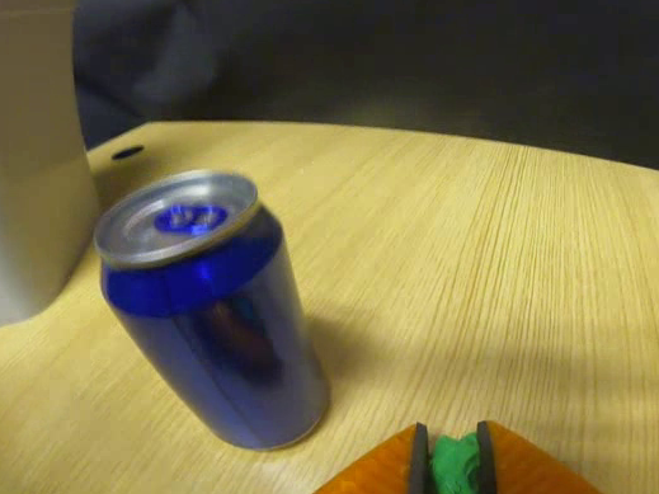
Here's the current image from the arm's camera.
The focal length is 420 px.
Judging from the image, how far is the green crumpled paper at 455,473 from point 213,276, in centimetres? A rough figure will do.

I'd say 10 centimetres.

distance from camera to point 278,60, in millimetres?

It's roughly 461 millimetres from the lens.

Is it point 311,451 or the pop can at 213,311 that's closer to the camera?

The pop can at 213,311.

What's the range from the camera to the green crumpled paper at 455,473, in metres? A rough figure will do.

It's 0.11 metres away.

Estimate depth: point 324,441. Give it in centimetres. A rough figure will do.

Roughly 15 centimetres from the viewpoint.

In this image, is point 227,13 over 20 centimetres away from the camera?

Yes.

